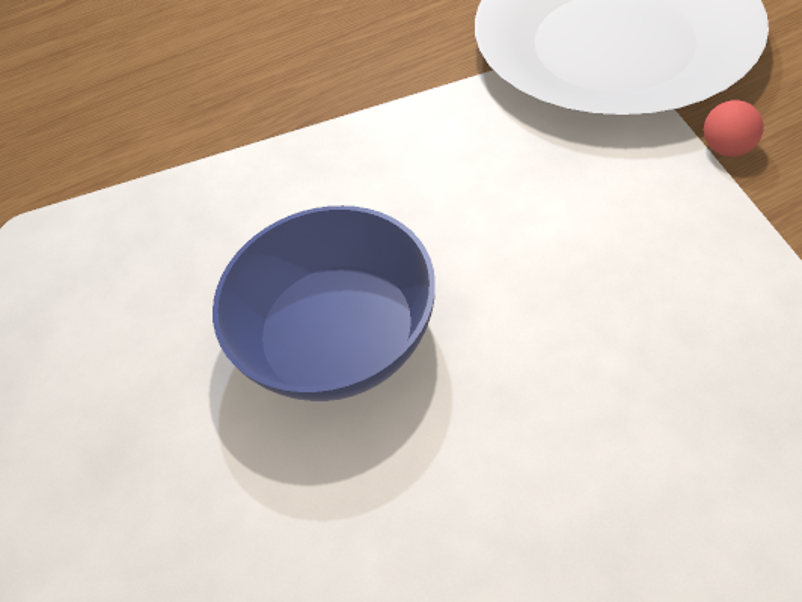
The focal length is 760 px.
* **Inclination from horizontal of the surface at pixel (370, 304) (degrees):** 0
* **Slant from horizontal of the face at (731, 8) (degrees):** 27
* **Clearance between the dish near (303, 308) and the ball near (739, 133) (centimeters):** 19.3
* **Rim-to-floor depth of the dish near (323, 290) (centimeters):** 3.4
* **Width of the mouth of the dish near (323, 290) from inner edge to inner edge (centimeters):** 10.9
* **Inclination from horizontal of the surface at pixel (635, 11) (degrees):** 0
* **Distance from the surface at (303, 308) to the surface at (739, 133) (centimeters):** 27.2
